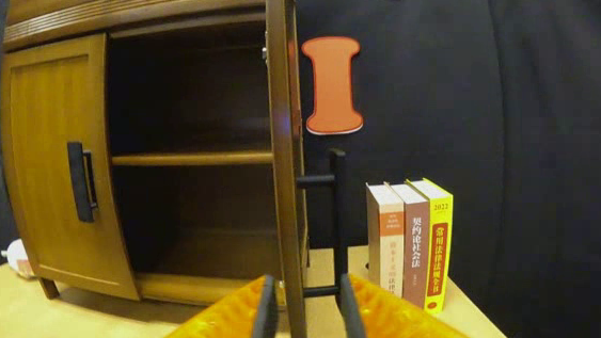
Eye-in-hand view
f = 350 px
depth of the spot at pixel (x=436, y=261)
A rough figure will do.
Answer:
The depth is 52 centimeters.
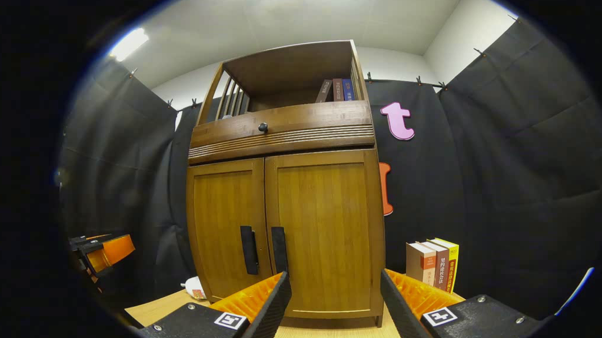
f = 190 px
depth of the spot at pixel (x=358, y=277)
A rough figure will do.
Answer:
The depth is 36 centimeters.
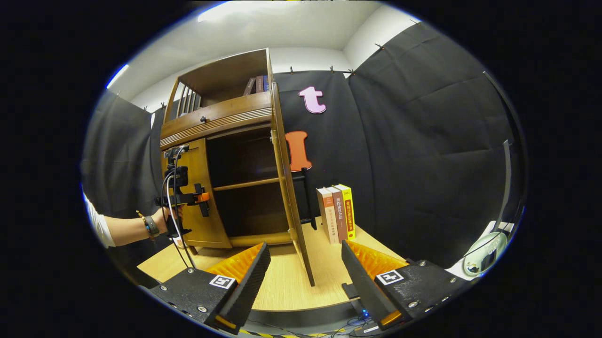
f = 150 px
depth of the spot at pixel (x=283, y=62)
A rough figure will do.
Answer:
The depth is 106 centimeters.
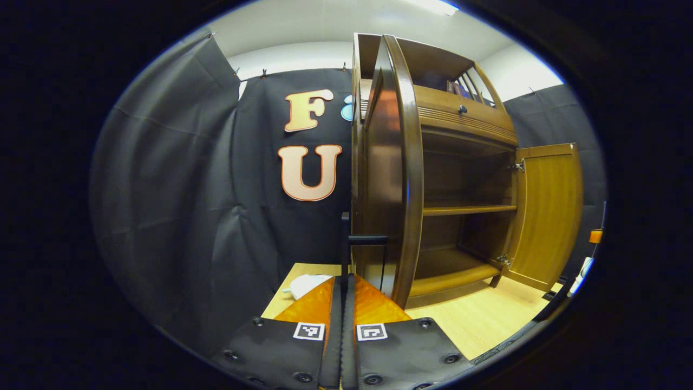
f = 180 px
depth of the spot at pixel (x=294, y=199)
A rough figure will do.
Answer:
The depth is 88 centimeters.
